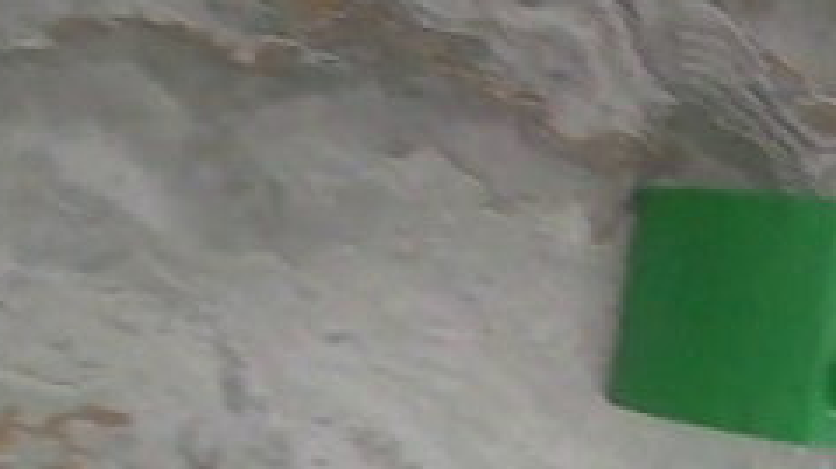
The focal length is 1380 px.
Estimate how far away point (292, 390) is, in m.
0.186
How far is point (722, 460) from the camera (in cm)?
20.2
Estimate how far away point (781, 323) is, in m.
0.176
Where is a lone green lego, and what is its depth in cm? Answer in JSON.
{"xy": [778, 316], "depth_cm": 17.6}
